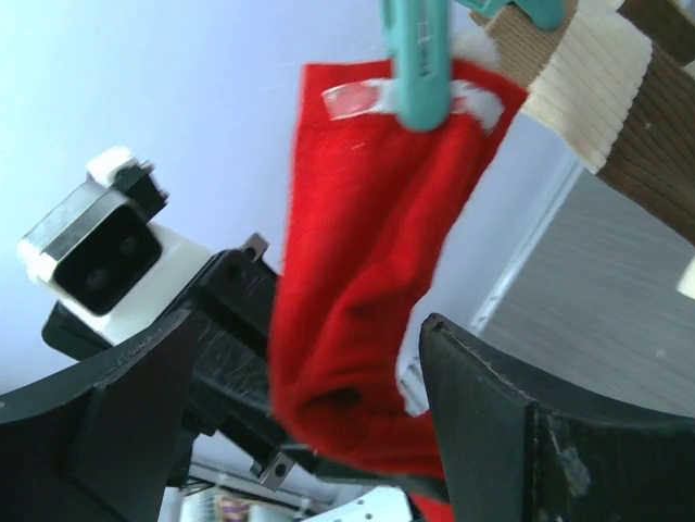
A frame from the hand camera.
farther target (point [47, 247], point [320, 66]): Point [47, 247].
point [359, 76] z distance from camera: 0.129m.
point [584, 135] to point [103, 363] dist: 0.196m.
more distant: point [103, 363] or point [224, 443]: Point [224, 443].
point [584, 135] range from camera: 0.200m.
